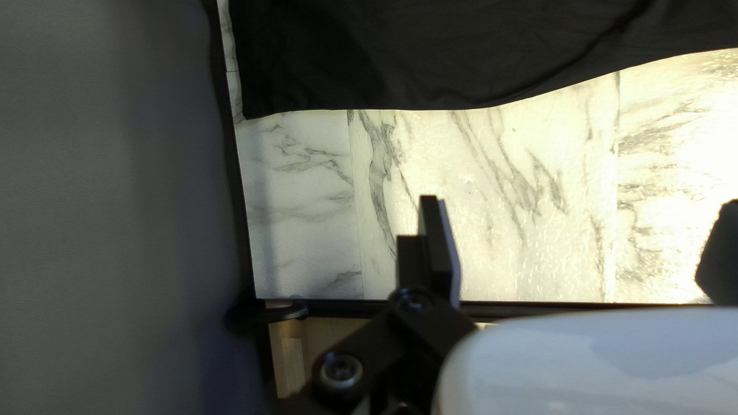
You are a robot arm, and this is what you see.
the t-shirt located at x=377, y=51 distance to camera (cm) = 55
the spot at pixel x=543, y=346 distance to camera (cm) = 7
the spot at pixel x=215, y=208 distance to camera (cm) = 61
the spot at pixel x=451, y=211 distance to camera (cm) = 56
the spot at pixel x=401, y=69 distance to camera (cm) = 54
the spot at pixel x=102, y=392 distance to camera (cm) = 45
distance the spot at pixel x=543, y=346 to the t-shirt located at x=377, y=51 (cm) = 52
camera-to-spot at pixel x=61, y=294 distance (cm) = 41
